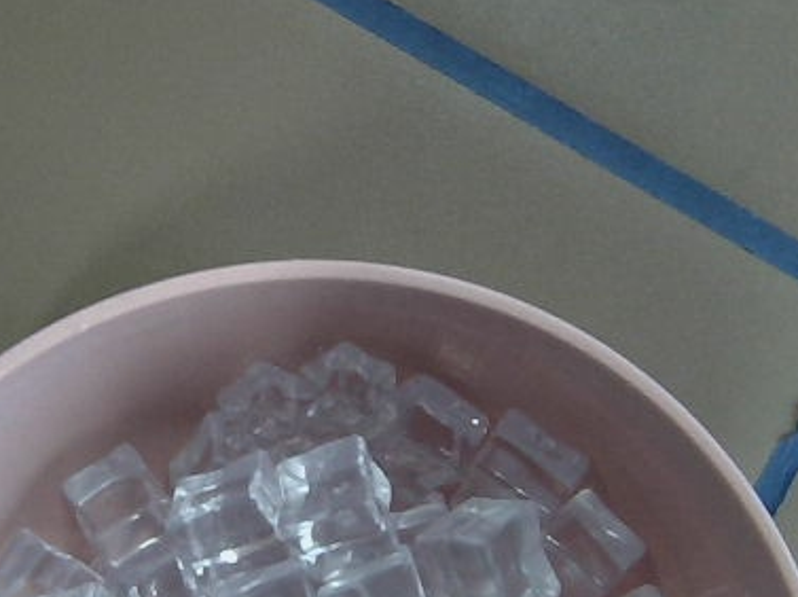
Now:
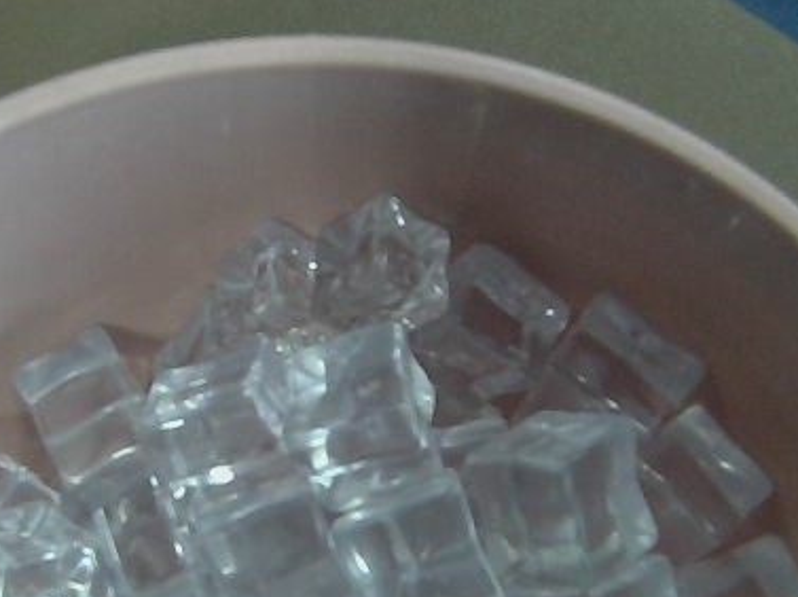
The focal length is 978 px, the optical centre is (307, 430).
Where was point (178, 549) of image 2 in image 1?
out of view
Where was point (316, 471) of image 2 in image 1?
[304, 551]
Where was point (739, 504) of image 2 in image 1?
[621, 563]
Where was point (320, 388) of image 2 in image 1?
[304, 488]
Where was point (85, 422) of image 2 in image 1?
[122, 520]
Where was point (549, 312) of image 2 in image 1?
[474, 421]
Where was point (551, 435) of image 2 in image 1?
[478, 517]
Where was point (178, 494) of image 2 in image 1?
[199, 572]
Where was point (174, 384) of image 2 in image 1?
[191, 488]
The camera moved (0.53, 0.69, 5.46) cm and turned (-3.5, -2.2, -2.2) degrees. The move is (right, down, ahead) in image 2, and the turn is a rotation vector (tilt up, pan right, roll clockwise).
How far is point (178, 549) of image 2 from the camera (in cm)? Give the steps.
Same point in image 1: out of view, so can't triangulate
Depth by eye ≈ 16.9 cm
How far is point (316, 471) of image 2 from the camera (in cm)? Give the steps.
Same point in image 1: (304, 551)
Lens distortion: small
Without the rotation = (304, 551) rotated by (3.5, 2.2, 2.2) degrees = (338, 491)
Disparity in x = 338 - 316 = 22 px
Pixels from centre = 338 - 307 = 31 px
Depth = (focal length · move right - pixels from centre · move ahead) / disparity = (978 · 0.53 - 31 · 5.46) / 22 = (518.34 - 169.26) / 22 = 349.08 / 22 = 15.9 cm
